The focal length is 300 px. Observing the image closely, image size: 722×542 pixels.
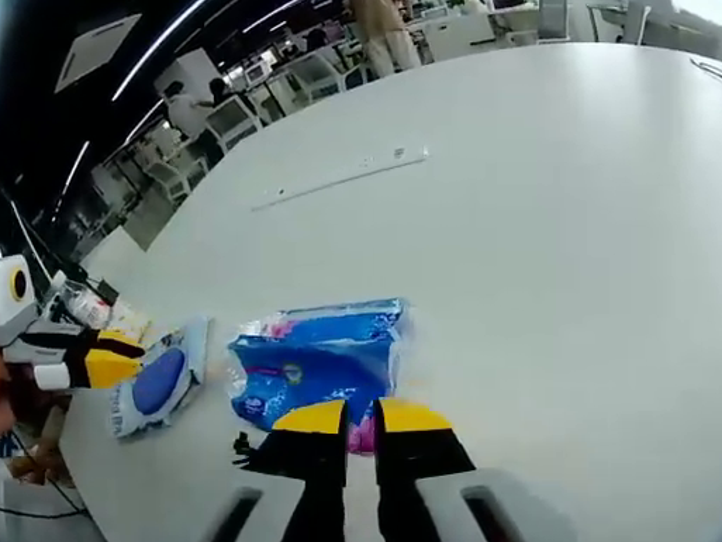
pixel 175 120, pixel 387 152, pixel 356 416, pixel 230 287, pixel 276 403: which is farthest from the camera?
pixel 175 120

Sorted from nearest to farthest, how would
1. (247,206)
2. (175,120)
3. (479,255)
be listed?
1. (479,255)
2. (247,206)
3. (175,120)

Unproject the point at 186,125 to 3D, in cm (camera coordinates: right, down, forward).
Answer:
(-201.0, -168.0, 269.9)

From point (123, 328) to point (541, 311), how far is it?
0.497m

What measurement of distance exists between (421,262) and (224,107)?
9.650ft

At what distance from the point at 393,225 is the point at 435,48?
9.391ft

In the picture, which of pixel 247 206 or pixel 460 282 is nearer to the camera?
pixel 460 282

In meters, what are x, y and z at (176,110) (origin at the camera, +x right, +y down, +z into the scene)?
(-2.122, -1.859, 2.572)

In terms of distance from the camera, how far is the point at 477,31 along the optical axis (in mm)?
3072

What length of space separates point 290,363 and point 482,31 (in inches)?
197.84

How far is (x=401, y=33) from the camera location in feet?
6.130

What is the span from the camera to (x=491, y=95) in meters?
0.406

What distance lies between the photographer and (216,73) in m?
3.930

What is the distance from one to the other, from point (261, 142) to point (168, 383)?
30.14 inches

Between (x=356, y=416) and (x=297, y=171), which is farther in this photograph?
(x=297, y=171)

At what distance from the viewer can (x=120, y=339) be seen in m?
0.192

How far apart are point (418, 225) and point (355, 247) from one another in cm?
6.4

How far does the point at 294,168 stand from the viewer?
509 millimetres

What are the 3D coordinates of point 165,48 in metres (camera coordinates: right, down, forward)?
(-3.453, -3.968, 3.259)

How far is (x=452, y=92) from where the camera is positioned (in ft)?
1.549

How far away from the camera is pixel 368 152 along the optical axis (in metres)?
0.421

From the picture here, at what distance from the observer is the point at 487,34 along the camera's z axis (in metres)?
3.074

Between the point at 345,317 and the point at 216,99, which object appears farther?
the point at 216,99
